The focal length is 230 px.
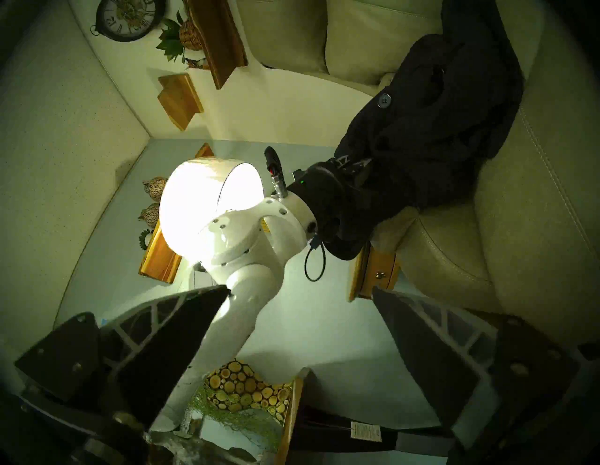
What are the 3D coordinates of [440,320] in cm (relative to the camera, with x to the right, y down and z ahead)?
(5.0, 3.2, 7.3)

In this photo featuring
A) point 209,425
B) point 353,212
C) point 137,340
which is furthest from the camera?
point 209,425

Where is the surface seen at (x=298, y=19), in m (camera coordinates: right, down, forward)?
(0.006, -0.565, 0.536)

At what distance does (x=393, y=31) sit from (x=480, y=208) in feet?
1.397

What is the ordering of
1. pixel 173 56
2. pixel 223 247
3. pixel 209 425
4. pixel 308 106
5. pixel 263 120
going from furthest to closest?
1. pixel 263 120
2. pixel 308 106
3. pixel 173 56
4. pixel 209 425
5. pixel 223 247

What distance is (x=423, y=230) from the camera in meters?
0.335

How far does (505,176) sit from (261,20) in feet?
2.355

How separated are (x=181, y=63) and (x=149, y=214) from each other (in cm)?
94.5

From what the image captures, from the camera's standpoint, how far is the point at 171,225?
2.712 feet

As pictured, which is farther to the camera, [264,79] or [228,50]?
[264,79]

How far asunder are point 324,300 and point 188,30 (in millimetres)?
1465

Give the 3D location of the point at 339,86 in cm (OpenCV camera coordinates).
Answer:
(23.3, -77.5, 118.9)

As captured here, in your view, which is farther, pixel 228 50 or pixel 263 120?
pixel 263 120

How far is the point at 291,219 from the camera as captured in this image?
0.847 feet

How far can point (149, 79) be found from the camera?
1.365 m

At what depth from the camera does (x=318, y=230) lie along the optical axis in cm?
31.1

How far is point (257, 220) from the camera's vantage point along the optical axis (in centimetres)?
24.3

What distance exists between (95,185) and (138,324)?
2.053 m

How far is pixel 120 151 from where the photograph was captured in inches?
64.63

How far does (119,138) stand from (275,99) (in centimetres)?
130.0

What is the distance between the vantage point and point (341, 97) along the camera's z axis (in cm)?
124.4

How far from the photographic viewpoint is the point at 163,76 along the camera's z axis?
4.364 ft
